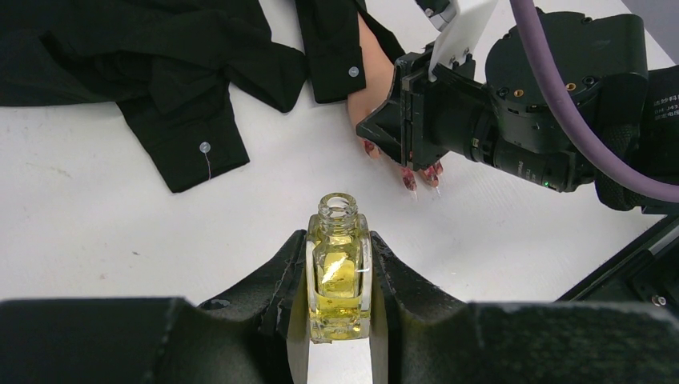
The camera is separated from the spot at 296,357 by 8.8 cm.
Straight-line distance, the open polish bottle at 339,276 to the spot at 421,43: 44.8 cm.
The open polish bottle at 339,276 appears at a camera distance of 11.1 cm.
The spot at 282,73 appears at a camera distance of 41.2 cm.
A string stretched from the spot at 50,287 to the spot at 134,227 would measure 8.9 cm.
The picture puts the spot at 134,227 at a depth of 35.3 cm.
The camera is separated from the spot at 421,43 by 47.7 cm.
The picture puts the spot at 588,270 at a depth of 42.0 cm.
